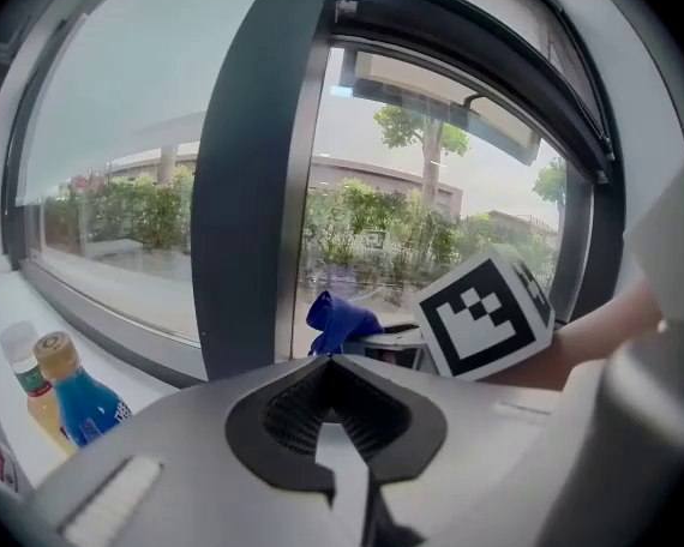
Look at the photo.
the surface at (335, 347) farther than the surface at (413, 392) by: 106 mm
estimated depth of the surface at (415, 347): 119 mm
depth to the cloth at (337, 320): 171 mm
